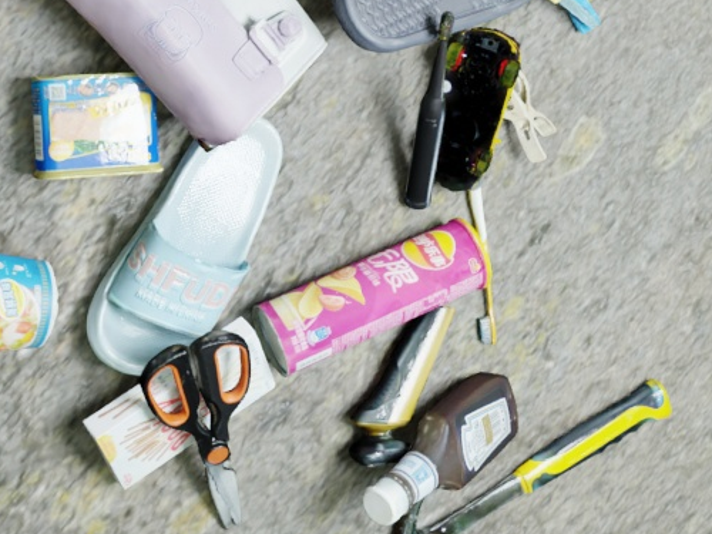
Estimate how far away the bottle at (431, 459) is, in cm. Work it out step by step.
Edge pixels: (371, 520), (510, 382)
Real span across the line of sight ~ 17.9 cm
Apparent span = sqrt((510 - 371)**2 + (520 - 382)**2) = 196 px
Focal length ~ 1310 px
Distance = focal length * real span / apparent span = 1310 * 17.9 / 196 = 119.6 cm
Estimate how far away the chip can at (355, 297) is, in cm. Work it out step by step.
Edge pixels: (265, 345), (483, 248)
Real span across the line of sight ~ 21.6 cm
Apparent span = sqrt((483 - 265)**2 + (345 - 248)**2) = 239 px
Distance = focal length * real span / apparent span = 1310 * 21.6 / 239 = 118.4 cm
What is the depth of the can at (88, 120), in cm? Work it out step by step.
Edge pixels: (32, 126), (158, 126)
Real span across the line of sight ~ 10.3 cm
Apparent span = 158 - 32 = 126 px
Distance = focal length * real span / apparent span = 1310 * 10.3 / 126 = 107.1 cm
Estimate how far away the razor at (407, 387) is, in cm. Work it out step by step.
Edge pixels: (424, 314), (368, 467)
Real span across the line of sight ~ 15.1 cm
Apparent span = sqrt((424 - 368)**2 + (467 - 314)**2) = 163 px
Distance = focal length * real span / apparent span = 1310 * 15.1 / 163 = 121.4 cm
